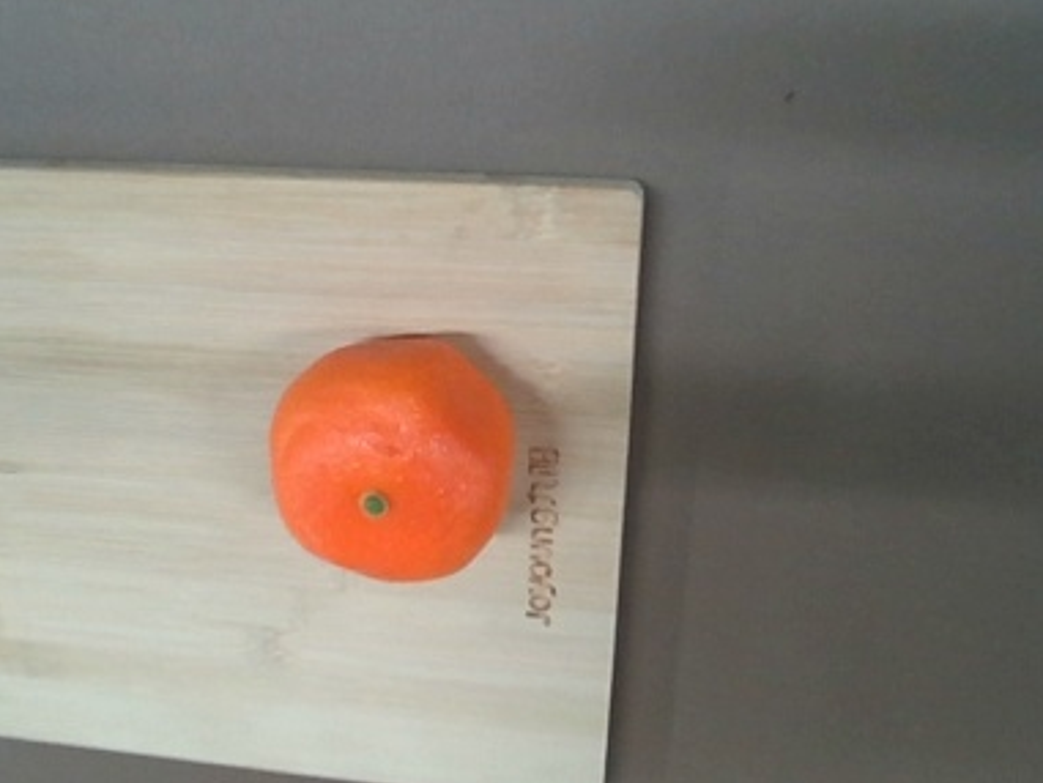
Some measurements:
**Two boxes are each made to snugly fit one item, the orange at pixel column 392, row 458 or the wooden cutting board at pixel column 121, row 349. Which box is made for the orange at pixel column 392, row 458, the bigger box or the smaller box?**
The smaller box.

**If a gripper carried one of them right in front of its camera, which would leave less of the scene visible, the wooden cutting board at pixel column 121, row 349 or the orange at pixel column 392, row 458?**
The wooden cutting board.

